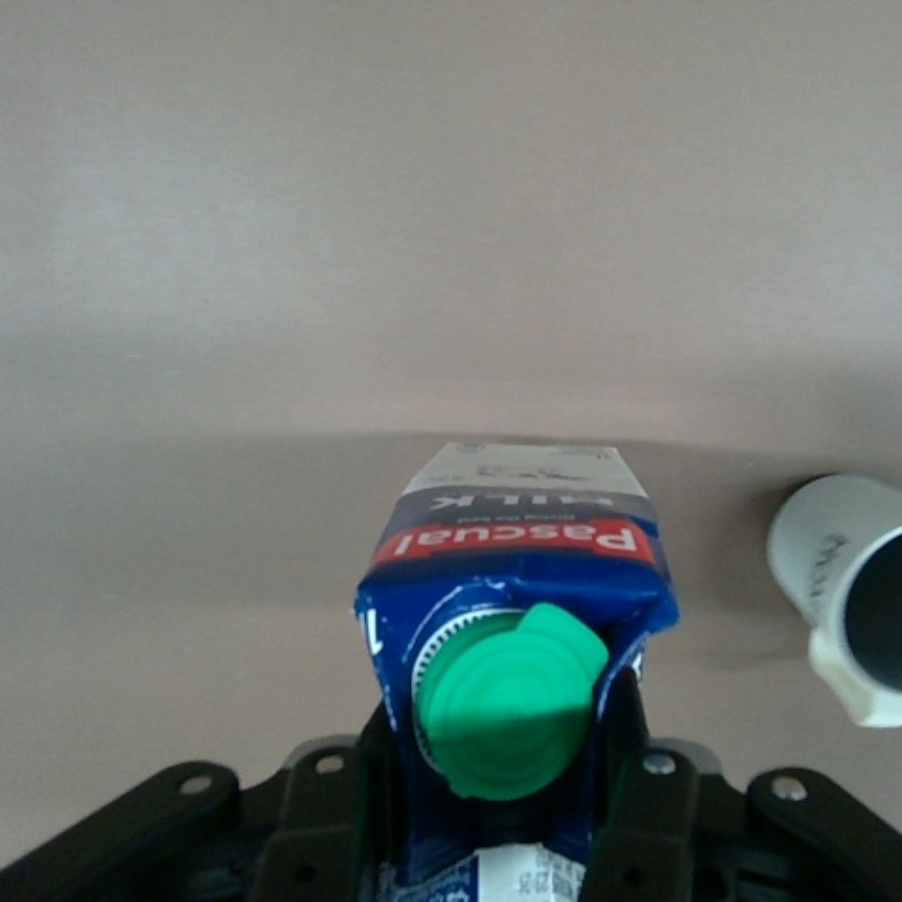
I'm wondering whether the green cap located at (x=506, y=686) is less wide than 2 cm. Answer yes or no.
No.

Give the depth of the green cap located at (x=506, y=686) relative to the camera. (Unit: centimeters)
Around 12.1 cm.

